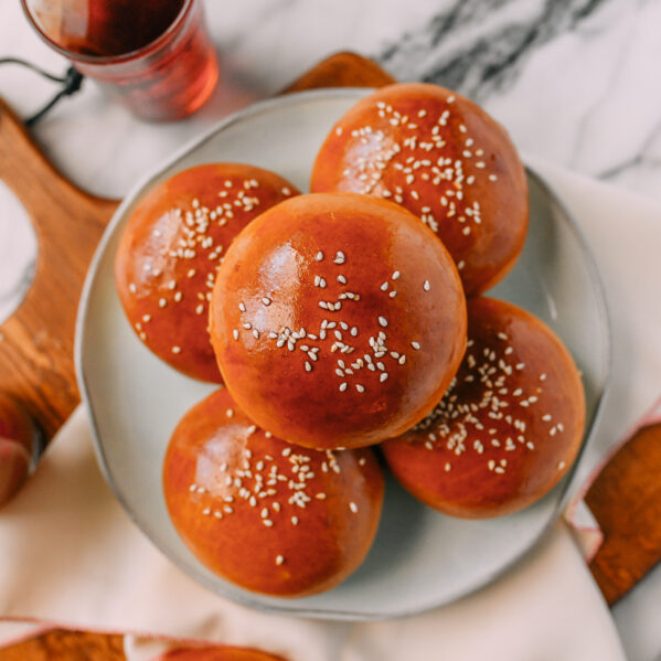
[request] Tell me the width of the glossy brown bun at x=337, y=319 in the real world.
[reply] 10.0 cm.
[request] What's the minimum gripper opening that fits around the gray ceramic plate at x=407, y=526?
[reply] 24.9 cm.
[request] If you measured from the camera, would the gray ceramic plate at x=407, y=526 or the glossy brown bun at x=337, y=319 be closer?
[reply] The glossy brown bun.
